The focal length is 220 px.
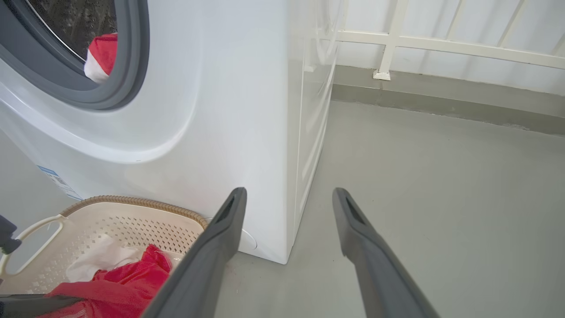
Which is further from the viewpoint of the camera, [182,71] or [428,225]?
[428,225]

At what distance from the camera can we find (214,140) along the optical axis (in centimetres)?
23.8

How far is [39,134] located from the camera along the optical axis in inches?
13.86

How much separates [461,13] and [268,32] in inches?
42.08

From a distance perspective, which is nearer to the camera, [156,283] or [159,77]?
[159,77]

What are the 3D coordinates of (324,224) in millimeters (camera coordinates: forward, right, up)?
(513, 102, -116)

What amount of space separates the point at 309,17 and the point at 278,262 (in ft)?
1.270

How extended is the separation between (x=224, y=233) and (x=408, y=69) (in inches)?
48.92

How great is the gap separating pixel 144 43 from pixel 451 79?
123.2 centimetres

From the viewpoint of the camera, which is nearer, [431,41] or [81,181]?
[81,181]

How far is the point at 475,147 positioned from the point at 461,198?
0.293 m

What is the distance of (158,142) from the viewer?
29.4 cm

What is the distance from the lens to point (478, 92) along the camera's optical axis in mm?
863

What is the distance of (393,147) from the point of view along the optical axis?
0.723 m

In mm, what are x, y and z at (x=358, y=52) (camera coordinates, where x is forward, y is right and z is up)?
(1007, 364, 582)

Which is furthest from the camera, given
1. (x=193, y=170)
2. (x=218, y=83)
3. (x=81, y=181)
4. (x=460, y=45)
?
(x=460, y=45)

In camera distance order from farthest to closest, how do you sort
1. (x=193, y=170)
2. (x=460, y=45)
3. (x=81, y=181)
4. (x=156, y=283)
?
(x=460, y=45)
(x=81, y=181)
(x=156, y=283)
(x=193, y=170)

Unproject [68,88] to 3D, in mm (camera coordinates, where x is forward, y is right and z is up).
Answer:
(287, -296, 121)

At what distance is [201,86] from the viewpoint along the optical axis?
0.649ft

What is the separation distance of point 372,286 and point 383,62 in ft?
3.656

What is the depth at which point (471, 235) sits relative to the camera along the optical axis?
1.600ft

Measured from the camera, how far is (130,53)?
0.696 ft

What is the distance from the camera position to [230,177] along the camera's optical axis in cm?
27.5
